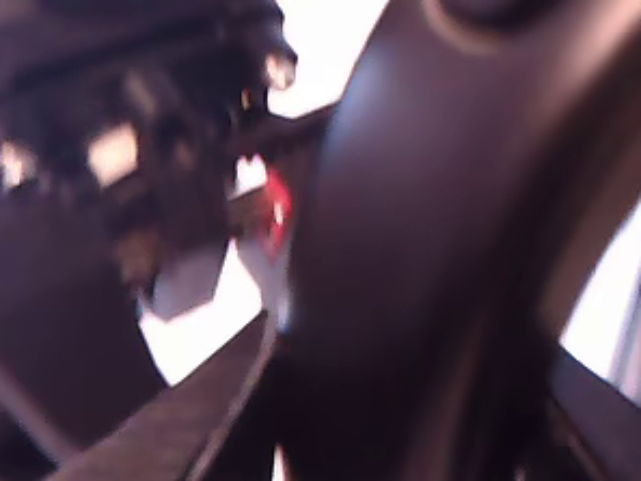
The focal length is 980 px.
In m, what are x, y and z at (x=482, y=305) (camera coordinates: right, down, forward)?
(0.014, 0.006, 0.088)

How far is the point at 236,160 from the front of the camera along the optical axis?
0.195m

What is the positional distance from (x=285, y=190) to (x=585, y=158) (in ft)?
0.400

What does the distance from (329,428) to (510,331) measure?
2.1 centimetres

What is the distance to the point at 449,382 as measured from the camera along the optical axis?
0.297 feet

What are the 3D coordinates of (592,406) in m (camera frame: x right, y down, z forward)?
(0.028, 0.017, 0.102)

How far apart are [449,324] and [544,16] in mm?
29

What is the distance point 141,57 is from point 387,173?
10.9cm

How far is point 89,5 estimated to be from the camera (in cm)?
18.4

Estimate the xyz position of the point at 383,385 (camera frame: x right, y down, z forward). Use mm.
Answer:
(6, 13, 93)

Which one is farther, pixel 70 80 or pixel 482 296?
pixel 70 80

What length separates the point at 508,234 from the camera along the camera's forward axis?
85mm

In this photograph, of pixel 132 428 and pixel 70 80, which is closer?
pixel 132 428

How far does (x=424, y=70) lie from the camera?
0.085 m

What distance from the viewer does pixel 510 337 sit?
90mm

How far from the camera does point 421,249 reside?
0.088m

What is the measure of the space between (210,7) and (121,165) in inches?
1.44

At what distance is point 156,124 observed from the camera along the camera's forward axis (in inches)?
7.16

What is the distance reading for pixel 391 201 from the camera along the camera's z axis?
8.8 cm

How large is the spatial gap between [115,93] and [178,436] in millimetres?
98

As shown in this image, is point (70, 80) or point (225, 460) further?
point (70, 80)
